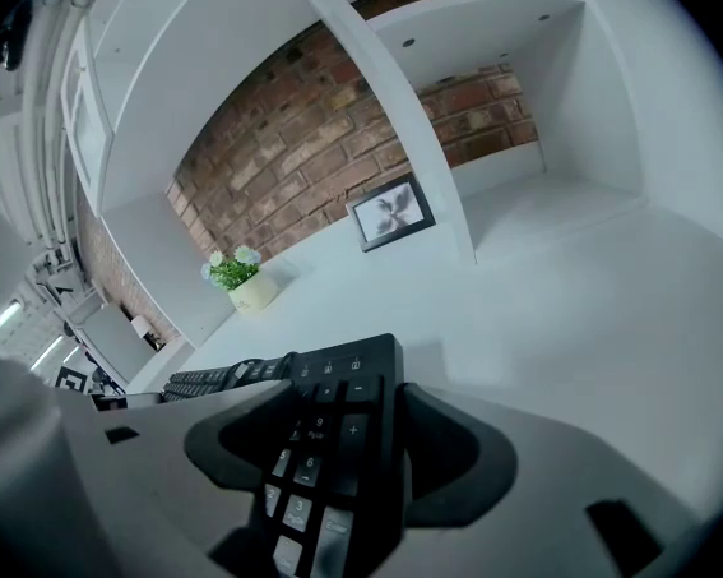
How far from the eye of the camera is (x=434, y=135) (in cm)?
13.5

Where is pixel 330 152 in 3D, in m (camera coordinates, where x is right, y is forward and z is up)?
(-0.071, 0.404, 0.330)

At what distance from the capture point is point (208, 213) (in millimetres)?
537

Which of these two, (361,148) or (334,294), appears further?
(361,148)

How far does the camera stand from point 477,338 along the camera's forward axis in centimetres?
12.4

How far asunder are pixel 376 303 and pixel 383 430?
0.490 feet

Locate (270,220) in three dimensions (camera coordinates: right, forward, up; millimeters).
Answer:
(-270, 525, 208)

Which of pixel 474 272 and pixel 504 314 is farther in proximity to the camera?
pixel 474 272

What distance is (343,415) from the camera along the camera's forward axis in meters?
0.095

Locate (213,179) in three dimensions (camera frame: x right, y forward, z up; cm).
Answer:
(-46.7, 46.7, 35.2)

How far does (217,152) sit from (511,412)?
2.542ft

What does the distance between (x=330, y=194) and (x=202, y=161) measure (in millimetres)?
460

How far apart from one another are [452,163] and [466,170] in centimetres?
7.8

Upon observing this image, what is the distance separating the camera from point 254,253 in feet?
1.279

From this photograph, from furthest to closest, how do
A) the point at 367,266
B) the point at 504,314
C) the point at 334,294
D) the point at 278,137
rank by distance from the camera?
the point at 278,137 → the point at 367,266 → the point at 334,294 → the point at 504,314

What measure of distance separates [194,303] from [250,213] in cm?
33.5

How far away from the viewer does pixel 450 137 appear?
34.5cm

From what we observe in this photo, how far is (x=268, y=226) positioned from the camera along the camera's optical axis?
53.8 centimetres

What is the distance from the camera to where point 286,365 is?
0.128 meters

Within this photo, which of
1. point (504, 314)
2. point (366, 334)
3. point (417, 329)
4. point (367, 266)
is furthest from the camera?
point (367, 266)

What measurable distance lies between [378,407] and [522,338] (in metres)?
0.101

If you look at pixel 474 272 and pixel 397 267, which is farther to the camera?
pixel 397 267

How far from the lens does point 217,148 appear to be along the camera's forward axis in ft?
1.349
